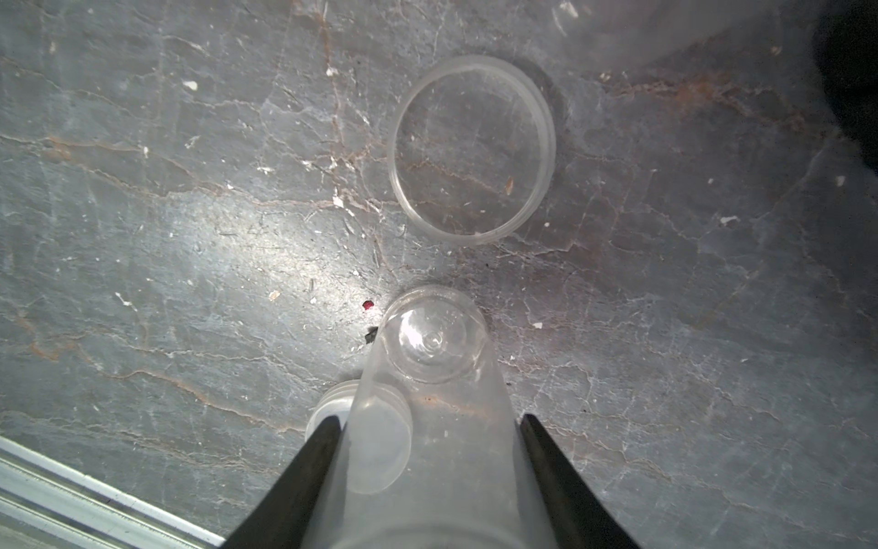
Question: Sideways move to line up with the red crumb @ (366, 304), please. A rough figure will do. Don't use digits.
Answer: Left: three centimetres

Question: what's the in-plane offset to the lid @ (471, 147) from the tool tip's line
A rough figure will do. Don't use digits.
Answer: Right: two centimetres and up: seven centimetres

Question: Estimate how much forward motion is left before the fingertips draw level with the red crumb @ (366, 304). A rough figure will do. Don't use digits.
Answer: Six centimetres

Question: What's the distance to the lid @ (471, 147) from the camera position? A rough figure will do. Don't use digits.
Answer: Thirteen centimetres

